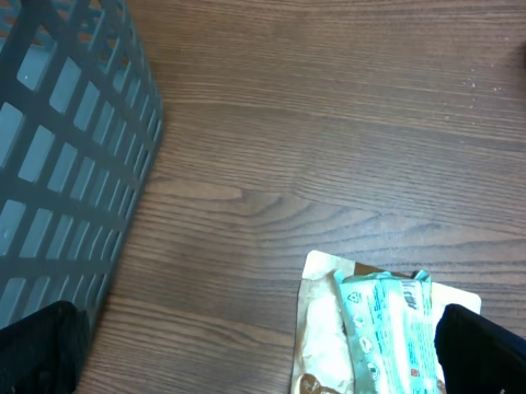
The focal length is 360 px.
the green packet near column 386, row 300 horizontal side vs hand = right
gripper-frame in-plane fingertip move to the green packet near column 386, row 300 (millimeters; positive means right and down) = [108, 127]
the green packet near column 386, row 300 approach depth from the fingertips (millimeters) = 149
